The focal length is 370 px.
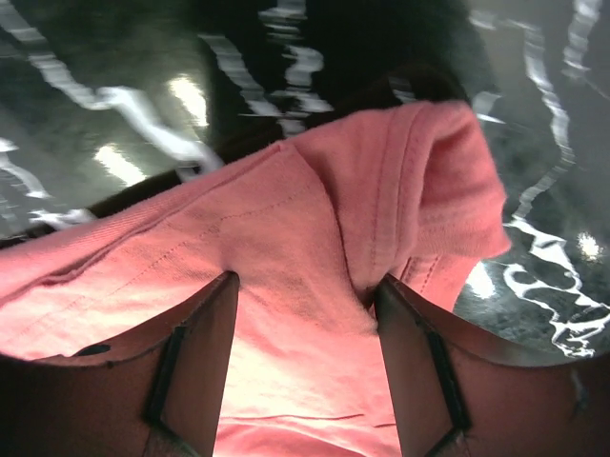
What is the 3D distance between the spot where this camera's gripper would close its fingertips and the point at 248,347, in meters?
0.04

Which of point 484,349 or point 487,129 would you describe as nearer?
point 484,349

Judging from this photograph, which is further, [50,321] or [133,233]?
[50,321]

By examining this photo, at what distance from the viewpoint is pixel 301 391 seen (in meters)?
0.20

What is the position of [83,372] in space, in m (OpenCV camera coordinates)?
(-0.030, 0.019, 0.049)

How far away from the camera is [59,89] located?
0.10 metres

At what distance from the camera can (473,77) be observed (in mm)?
97

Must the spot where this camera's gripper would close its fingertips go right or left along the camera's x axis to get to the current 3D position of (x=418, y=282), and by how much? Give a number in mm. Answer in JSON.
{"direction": "right", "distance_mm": 43}

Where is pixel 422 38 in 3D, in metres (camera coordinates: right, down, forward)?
(0.028, -0.048, 0.091)

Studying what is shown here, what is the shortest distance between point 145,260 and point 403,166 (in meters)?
0.10

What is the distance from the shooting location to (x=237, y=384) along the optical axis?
192mm

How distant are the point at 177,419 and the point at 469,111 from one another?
0.10 meters

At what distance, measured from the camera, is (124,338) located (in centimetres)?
8.5

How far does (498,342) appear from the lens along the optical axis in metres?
0.08

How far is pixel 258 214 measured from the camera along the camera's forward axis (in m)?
0.12

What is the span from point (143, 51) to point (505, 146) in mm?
104

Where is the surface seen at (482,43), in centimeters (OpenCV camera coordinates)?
(4.3, -4.7, 9.2)

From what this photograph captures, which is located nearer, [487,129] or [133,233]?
[487,129]

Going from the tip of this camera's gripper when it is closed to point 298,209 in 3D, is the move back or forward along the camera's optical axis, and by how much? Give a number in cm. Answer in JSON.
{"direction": "back", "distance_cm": 3.0}

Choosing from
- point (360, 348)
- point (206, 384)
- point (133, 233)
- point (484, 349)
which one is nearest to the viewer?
point (484, 349)

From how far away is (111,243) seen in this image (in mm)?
134

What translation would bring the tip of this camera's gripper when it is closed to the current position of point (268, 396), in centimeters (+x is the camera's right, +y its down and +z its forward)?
(-2.0, 6.9, 5.1)

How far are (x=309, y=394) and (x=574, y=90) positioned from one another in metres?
0.17

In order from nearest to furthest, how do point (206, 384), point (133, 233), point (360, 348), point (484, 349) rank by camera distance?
1. point (484, 349)
2. point (206, 384)
3. point (133, 233)
4. point (360, 348)

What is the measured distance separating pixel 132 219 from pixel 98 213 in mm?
14

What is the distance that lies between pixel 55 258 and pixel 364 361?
132 mm

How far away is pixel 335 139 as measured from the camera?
4.15 inches
